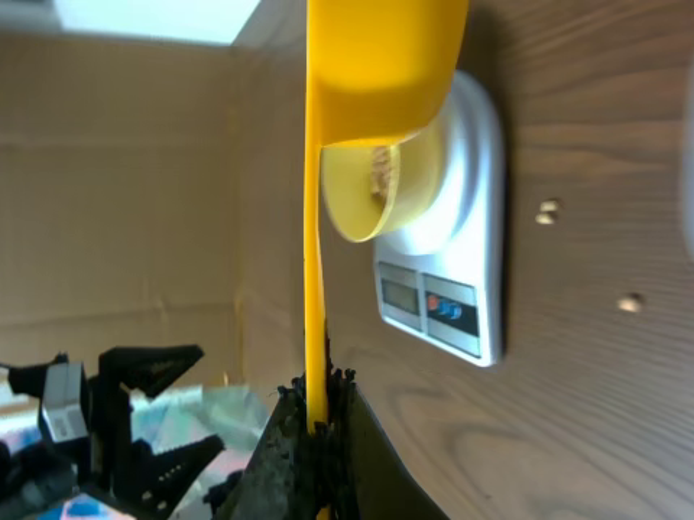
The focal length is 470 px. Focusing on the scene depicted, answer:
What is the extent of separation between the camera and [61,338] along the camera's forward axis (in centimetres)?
98.3

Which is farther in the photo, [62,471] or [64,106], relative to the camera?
[64,106]

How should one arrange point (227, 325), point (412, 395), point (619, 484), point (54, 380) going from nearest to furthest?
point (619, 484), point (54, 380), point (412, 395), point (227, 325)

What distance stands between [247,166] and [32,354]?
2.047ft

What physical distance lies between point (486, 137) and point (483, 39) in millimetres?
82

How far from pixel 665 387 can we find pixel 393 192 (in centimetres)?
18.0

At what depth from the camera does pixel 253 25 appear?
87.6 cm

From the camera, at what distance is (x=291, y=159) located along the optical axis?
0.729 m

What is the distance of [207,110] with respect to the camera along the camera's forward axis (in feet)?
3.442

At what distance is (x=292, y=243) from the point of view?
2.449ft

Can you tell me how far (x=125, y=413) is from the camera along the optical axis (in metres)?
0.388

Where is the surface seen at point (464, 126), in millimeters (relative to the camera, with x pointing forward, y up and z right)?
(319, 89, 78)

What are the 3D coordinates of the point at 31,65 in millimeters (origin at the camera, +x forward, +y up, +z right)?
(898, 398, -645)

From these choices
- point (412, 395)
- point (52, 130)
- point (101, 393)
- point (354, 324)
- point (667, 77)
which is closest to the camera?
point (667, 77)

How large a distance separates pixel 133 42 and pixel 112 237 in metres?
0.426

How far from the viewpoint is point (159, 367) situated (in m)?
0.417

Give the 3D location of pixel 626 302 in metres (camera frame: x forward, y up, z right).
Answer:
(0.265, -0.023, 0.150)

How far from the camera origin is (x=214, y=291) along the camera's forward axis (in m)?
1.108

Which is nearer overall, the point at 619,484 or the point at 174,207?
the point at 619,484

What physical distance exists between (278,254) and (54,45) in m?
0.654

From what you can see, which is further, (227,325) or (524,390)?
(227,325)

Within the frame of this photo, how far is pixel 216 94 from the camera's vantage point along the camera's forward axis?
1.053 m

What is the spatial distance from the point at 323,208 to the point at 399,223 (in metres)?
0.292
